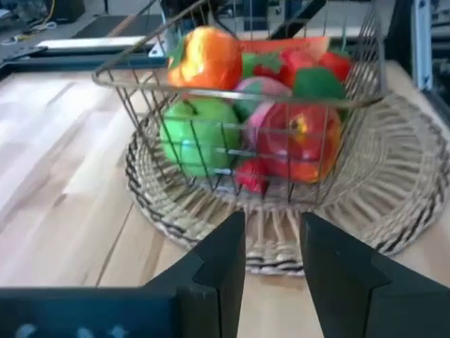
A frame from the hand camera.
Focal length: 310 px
Answer: to be horizontally centred in the photo, the red apple at (304, 140) moves left.
Relative to the green apple at (200, 140), the gripper is on the right.
